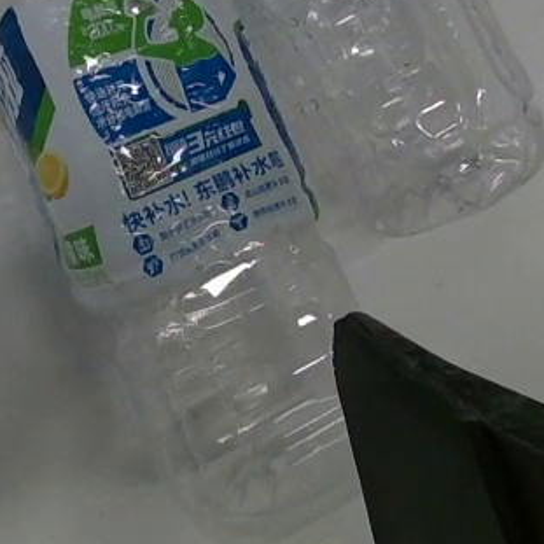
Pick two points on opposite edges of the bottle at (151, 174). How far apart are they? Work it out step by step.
True size ≈ 5.9 cm
Opposite edges: (47, 220), (280, 119)
Apparent size = sqrt((280 - 47)^2 + (220 - 119)^2) = 254 px
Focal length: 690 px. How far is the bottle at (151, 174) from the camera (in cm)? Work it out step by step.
Depth = focal length * true size / apparent size = 690 * 5.9 / 254 = 16.0 cm
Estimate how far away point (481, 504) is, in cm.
8.1
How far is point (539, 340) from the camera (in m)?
0.253
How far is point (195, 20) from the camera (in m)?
0.151
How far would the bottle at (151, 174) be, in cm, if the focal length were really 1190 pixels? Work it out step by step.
Depth = focal length * true size / apparent size = 1190 * 5.9 / 254 = 27.6 cm
